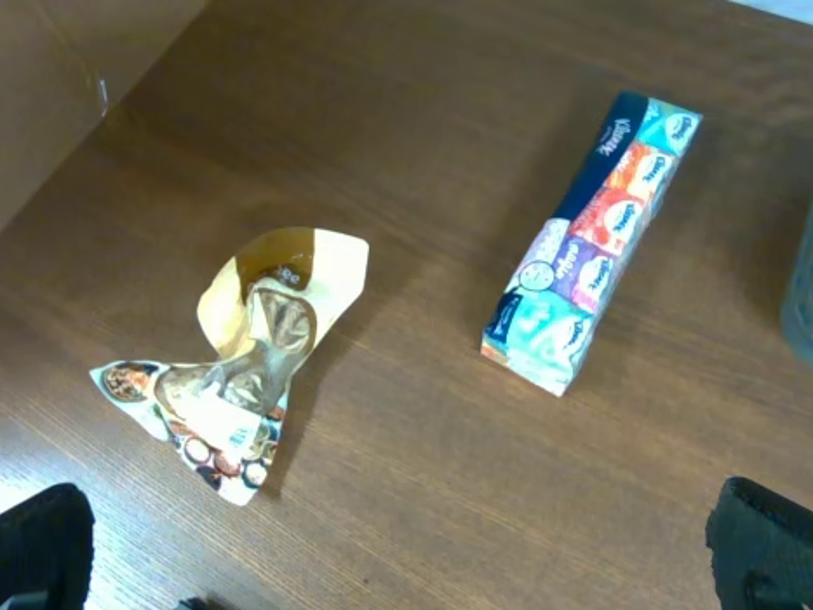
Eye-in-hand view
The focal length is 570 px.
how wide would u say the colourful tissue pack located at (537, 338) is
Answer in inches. Looks like 2.5 in.
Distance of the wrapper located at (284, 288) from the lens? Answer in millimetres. It's roughly 439 mm from the lens.
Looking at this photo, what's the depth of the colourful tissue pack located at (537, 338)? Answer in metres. I'd estimate 0.400 m.
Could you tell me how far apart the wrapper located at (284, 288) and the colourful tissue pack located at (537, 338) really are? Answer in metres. They're about 0.196 m apart.
